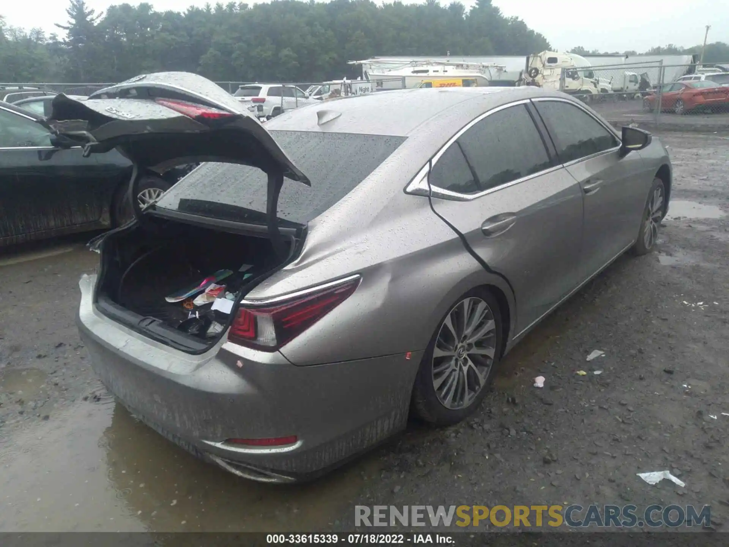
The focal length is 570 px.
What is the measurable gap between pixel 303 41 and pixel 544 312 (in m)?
73.8

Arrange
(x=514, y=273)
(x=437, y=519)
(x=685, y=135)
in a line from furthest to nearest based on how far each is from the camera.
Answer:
1. (x=685, y=135)
2. (x=514, y=273)
3. (x=437, y=519)

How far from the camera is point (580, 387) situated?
3309 millimetres

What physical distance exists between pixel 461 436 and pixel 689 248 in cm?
389

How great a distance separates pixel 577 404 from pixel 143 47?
72369 mm

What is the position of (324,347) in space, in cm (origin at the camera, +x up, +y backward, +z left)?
(-28, -217, 15)

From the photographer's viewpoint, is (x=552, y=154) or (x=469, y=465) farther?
(x=552, y=154)

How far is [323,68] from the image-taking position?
7131cm

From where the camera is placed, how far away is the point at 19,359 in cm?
391

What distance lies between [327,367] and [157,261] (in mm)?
1633

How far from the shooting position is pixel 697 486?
99.0 inches

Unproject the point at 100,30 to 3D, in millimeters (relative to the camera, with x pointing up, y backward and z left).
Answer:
(27858, -65125, 30254)

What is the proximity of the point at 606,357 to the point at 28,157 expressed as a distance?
5.61 m

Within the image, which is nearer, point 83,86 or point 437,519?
point 437,519

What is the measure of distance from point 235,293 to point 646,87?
28234 millimetres

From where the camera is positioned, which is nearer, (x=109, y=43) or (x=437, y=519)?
(x=437, y=519)

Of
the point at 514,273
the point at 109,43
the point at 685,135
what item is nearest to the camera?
the point at 514,273

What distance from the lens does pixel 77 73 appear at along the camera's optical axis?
59094mm

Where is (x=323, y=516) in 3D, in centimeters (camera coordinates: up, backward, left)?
(-105, -246, 18)

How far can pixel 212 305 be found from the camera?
2.94 meters

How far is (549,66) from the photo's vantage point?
1220 inches

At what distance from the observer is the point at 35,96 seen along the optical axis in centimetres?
1379

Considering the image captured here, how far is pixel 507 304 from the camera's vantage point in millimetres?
3123
